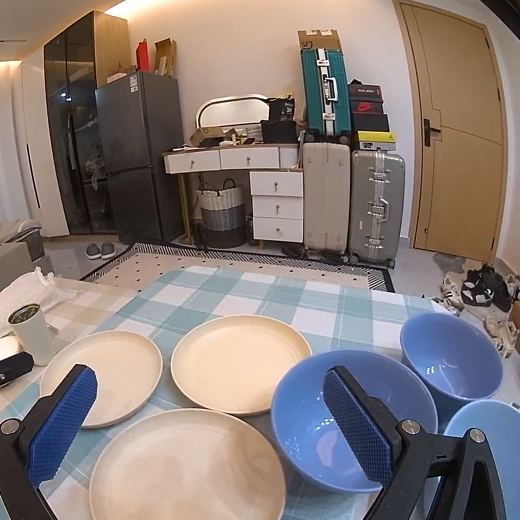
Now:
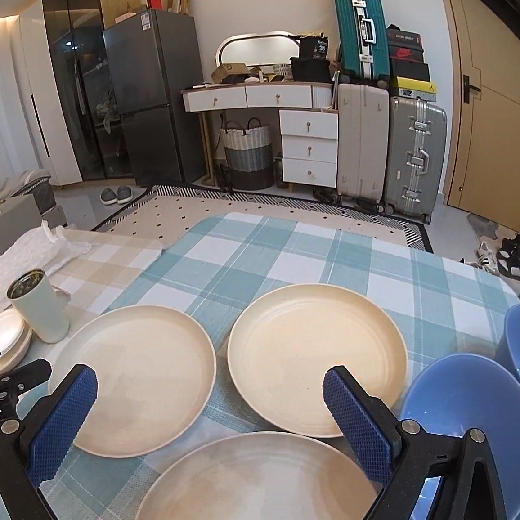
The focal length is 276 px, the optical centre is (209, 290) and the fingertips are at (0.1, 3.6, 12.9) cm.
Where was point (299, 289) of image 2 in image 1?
[233, 319]
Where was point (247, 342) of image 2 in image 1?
[188, 357]
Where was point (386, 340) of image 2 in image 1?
[299, 356]
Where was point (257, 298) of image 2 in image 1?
[198, 325]
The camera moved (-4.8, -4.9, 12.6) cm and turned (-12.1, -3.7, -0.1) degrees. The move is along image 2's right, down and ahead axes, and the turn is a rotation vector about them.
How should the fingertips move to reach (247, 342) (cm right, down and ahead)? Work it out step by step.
Same point in image 1: (188, 357)
Lens distortion: small
With the camera's turn undone = (188, 357) rotated by (12.1, 3.7, 0.1) degrees = (206, 297)
Shift in y = 297 - 342 = -45 px
Pixels from centre = 297 - 290 = 7 px
Depth = (focal length · move down - pixels from centre · move ahead) / shift = (276 · (-4.9) - 7 · 12.6) / (-45) = (-1352.4 - 88.2) / (-45) = -1440.6 / (-45) = 32.0 cm
Right of the camera = (x - centre x) · depth / focal length = (247 - 209) · 32.0 / 276 = 4.4 cm
Down from the camera = (y - centre y) · depth / focal length = (342 - 290) · 32.0 / 276 = 6.0 cm
From the fingertips = (right, down, depth) - fingertips = (4.4, 6.0, 32.0) - (0.1, 3.6, 12.9) = (4.3, 2.4, 19.1) cm
Would the fingertips close on that exact spot? no
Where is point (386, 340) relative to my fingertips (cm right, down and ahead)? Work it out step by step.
Same point in image 1: (299, 356)
Lens distortion: too large to triangulate
Depth by eye ≈ 28.5 cm
Right of the camera ≈ 21.6 cm
Down from the camera ≈ 6.0 cm
From the fingertips = (right, down, depth) - fingertips = (21.6, 6.0, 28.5) - (0.1, 3.6, 12.9) = (21.5, 2.4, 15.6) cm
Would the fingertips close on that exact spot? no
